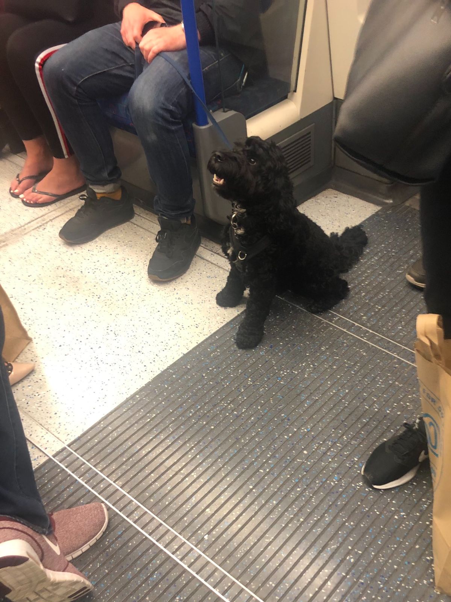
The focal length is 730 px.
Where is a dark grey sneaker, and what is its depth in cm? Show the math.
Position in the image: (97, 217)
Opposite edges: (59, 236), (129, 200)
Size in pixels = √((129 − 59)² + (236 − 200)²) = 79 px
True size ≈ 28.2 cm
Distance = focal length × true size ÷ size in pixels = 730 × 28.2 ÷ 79 = 260.6 cm
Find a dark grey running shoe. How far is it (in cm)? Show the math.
Position in the image: (397, 457)
Opposite edges: (370, 486), (425, 428)
Size in pixels = √((425 − 370)² + (486 − 428)²) = 80 px
True size ≈ 19.8 cm
Distance = focal length × true size ÷ size in pixels = 730 × 19.8 ÷ 80 = 180.7 cm
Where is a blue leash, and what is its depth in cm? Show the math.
Position in the image: (189, 85)
Opposite edges: (137, 45), (232, 145)
Size in pixels = √((232 − 137)² + (145 − 45)²) = 138 px
True size ≈ 42.3 cm
Distance = focal length × true size ÷ size in pixels = 730 × 42.3 ÷ 138 = 223.8 cm
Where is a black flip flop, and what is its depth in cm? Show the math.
Position in the image: (54, 196)
Opposite edges: (22, 202), (85, 189)
Size in pixels = √((85 − 22)² + (202 − 189)²) = 64 px
True size ≈ 25.1 cm
Distance = focal length × true size ÷ size in pixels = 730 × 25.1 ÷ 64 = 286.3 cm
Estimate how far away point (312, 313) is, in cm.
224.7
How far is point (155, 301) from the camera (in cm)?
234.4
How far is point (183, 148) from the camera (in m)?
2.279
